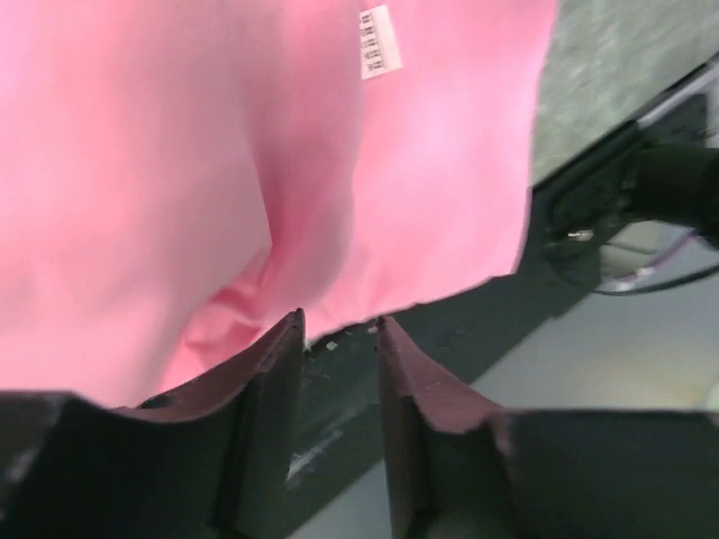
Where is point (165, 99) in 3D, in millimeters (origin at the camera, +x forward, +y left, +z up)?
(151, 67, 60)

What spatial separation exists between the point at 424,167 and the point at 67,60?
17.1cm

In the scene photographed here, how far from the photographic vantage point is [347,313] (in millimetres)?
252

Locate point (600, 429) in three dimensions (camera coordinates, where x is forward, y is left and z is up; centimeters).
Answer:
(3.2, -1.8, -1.2)

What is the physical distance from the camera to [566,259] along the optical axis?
1.207 ft

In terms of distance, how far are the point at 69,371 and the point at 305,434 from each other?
0.166 meters

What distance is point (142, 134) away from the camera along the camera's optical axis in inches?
5.94

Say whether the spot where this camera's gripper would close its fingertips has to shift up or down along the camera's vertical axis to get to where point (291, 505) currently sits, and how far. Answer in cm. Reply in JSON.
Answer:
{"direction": "down", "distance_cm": 14.6}

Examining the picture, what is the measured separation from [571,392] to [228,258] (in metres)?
0.395

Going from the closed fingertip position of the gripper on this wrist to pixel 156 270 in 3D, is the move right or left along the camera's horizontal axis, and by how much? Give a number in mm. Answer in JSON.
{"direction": "left", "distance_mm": 70}

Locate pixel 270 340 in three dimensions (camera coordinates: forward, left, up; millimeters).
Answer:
(116, 23, -18)

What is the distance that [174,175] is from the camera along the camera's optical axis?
0.522 feet

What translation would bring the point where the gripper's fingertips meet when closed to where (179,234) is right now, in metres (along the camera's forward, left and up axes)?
(0.017, 0.062, 0.032)

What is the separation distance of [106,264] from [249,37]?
97 millimetres

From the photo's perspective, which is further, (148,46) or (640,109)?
(640,109)

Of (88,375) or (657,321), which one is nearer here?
(88,375)

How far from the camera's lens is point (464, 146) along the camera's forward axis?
0.849 ft

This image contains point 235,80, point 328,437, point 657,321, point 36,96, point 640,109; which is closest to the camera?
point 36,96

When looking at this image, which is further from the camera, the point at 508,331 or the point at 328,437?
the point at 508,331

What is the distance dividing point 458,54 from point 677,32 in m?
0.248

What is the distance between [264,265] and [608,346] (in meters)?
0.400

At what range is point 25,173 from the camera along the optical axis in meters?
0.141

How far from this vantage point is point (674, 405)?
1.906ft

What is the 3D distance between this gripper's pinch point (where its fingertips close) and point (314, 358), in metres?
0.139

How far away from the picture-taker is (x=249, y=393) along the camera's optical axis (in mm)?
89

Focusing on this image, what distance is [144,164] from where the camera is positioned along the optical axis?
15.4 centimetres

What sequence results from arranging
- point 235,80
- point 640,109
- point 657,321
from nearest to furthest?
point 235,80, point 640,109, point 657,321
